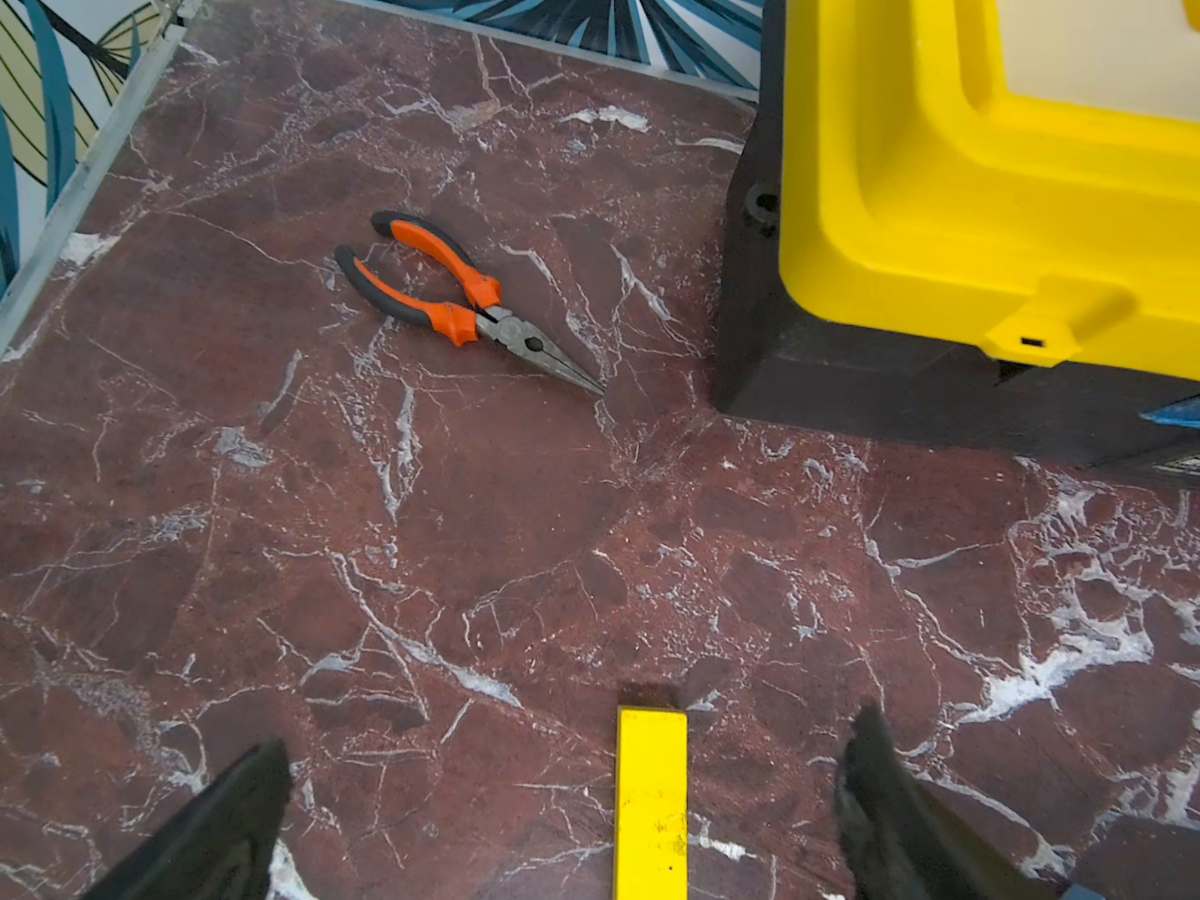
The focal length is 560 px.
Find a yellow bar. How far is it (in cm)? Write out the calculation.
Pixel: (652, 732)
Edges: (616, 828), (686, 828)
Apparent span = 686 - 616 = 70 px
Real span: about 3.0 cm
Depth = focal length * real span / apparent span = 560 * 3.0 / 70 = 24.0 cm
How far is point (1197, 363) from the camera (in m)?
0.169
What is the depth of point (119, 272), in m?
0.319
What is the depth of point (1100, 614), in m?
0.287
